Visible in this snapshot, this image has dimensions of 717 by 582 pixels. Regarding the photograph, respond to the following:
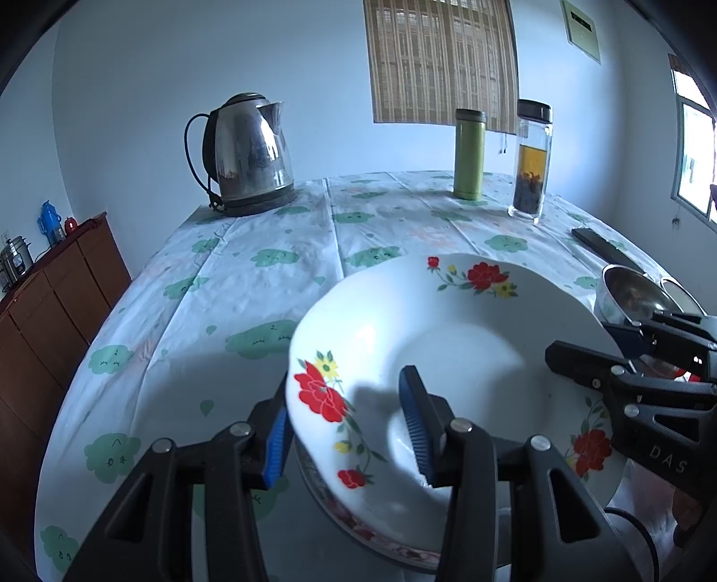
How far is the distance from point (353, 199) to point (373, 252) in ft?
0.721

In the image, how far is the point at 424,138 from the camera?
1.555 meters

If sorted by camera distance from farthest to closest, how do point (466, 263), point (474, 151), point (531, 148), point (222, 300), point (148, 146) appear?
point (148, 146) → point (474, 151) → point (531, 148) → point (222, 300) → point (466, 263)

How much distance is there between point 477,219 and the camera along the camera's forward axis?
1.267 feet

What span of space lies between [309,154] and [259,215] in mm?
1339

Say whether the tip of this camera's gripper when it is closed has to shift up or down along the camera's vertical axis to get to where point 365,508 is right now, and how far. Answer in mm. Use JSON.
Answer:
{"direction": "down", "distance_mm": 26}

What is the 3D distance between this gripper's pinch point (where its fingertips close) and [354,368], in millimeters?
5

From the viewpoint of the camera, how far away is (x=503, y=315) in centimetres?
15.9

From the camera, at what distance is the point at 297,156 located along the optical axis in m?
1.535

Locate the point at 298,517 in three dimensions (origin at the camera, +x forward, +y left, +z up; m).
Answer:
(0.108, 0.027, -0.109)

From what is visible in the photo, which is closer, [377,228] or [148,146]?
[377,228]

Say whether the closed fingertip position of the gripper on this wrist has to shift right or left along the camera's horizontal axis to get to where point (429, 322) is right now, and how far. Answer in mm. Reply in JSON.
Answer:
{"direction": "right", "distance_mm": 50}

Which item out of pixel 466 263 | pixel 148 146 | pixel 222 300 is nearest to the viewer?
pixel 466 263

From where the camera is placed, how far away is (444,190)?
528 mm

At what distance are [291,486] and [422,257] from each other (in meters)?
0.161

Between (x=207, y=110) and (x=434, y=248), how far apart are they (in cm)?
178.1

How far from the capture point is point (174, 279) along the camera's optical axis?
31.0 cm

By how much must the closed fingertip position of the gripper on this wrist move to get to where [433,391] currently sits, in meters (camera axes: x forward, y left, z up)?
(0.004, -0.044, -0.010)

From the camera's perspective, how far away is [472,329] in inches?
6.38

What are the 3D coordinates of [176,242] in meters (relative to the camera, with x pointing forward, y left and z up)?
(0.415, 0.315, 0.115)

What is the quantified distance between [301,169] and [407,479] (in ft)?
5.925

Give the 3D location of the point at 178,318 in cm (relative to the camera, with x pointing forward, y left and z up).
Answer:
(24.3, 17.7, -1.2)

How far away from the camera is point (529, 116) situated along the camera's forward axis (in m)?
0.286

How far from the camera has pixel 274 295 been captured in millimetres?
262

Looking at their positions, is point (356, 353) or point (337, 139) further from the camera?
point (337, 139)

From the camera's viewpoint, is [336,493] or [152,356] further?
[152,356]

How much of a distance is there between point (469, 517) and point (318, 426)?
0.199 feet
